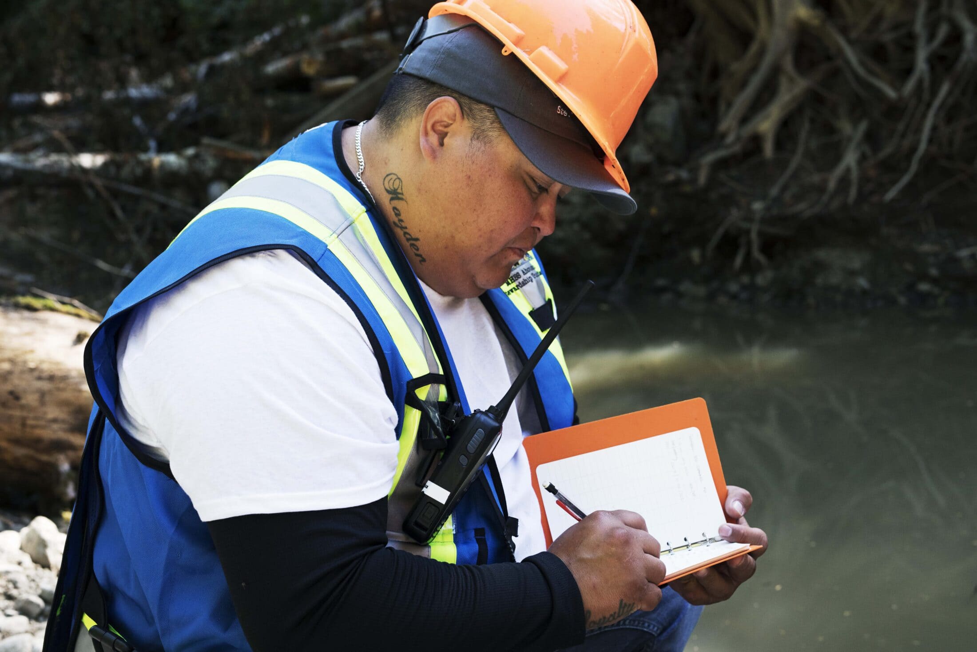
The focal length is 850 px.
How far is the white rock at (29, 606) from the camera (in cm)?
207.6
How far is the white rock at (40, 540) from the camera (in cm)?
228.1
